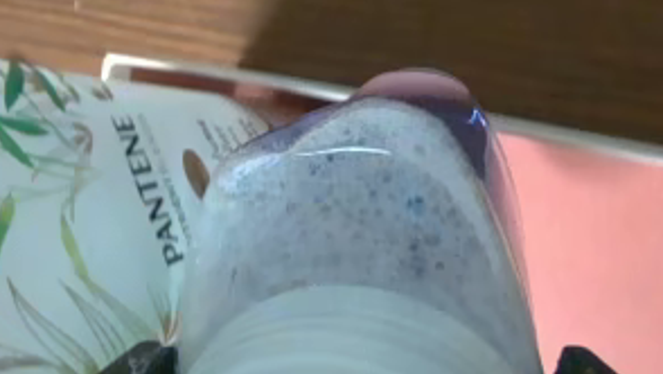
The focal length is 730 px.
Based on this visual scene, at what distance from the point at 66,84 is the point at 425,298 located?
9.0cm

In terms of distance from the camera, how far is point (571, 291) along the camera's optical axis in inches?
10.51

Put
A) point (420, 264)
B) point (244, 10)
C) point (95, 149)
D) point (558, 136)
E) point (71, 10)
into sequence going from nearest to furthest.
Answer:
point (420, 264)
point (95, 149)
point (558, 136)
point (244, 10)
point (71, 10)

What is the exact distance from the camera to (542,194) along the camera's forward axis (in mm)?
266

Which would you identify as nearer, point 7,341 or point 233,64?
point 7,341

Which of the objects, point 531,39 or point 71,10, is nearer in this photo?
point 531,39

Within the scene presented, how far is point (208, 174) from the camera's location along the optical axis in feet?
0.56

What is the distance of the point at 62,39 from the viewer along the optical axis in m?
0.32

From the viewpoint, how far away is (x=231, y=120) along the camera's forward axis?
19.0 centimetres

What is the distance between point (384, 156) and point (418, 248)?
0.047 ft

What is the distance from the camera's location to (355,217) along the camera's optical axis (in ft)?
0.31

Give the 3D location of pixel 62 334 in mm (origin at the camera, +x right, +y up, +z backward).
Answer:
(-44, -24, -124)

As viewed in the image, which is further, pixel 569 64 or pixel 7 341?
pixel 569 64

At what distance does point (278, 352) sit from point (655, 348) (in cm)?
22.1

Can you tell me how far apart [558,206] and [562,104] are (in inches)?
1.45

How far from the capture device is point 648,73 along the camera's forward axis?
0.25 metres

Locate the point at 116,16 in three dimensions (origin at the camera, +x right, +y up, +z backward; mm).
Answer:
(-90, 72, -307)

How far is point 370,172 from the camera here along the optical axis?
9.6cm

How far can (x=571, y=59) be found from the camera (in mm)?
257

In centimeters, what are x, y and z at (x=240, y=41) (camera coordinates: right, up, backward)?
(-3.6, 5.9, -29.3)

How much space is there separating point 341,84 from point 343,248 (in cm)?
19.8

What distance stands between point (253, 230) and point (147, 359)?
0.02 m

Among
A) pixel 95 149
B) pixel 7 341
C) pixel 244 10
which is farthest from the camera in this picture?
pixel 244 10
